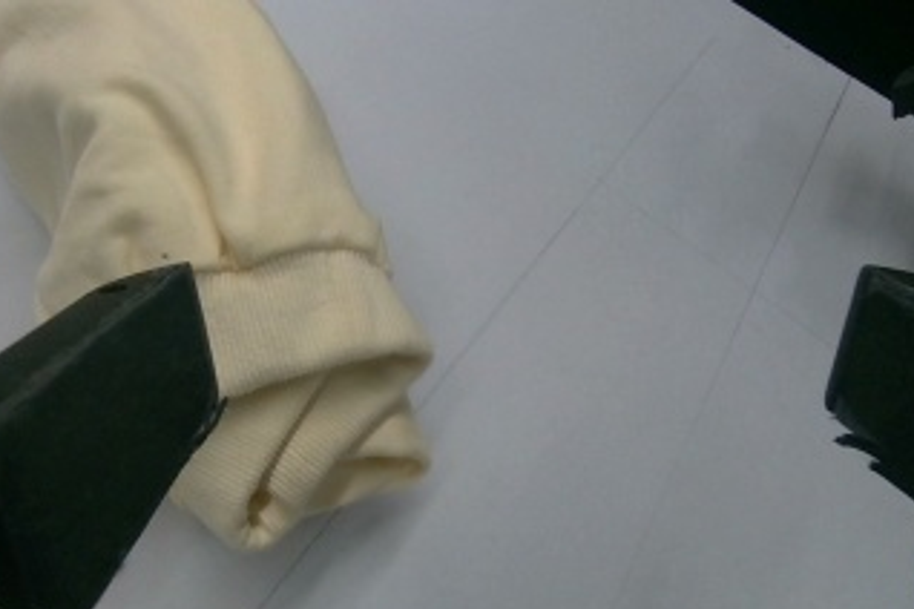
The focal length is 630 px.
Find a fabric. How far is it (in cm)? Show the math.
Position in the image: (142, 101)
Edges: (39, 296), (340, 165)
Span in pixels = √((340 − 39)² + (296 − 165)²) = 328 px
Real span ≈ 7.8 cm
Distance = focal length × real span / span in pixels = 630 × 7.8 / 328 = 15.0 cm
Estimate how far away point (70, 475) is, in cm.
6.1
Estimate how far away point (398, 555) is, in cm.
19.5
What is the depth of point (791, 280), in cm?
31.5
